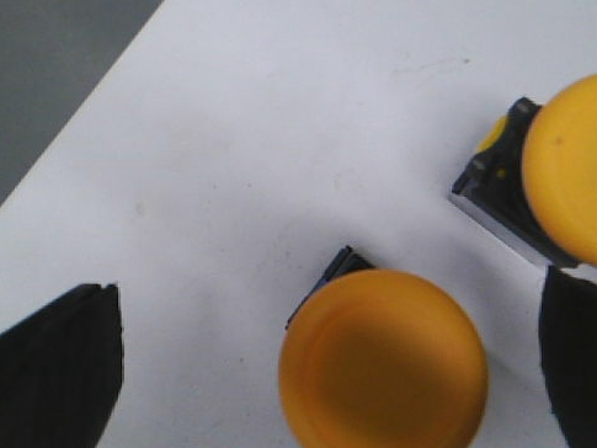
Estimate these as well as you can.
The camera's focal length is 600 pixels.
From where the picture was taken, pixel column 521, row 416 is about 7 inches away.
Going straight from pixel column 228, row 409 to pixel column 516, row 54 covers 6 inches.
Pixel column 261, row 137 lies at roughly 7 inches from the camera.
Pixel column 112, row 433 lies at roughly 7 inches from the camera.
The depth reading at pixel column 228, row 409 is 7 inches.
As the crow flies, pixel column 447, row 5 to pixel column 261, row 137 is 3 inches.
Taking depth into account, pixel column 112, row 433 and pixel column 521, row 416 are 5 inches apart.
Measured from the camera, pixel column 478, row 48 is 7 inches away.
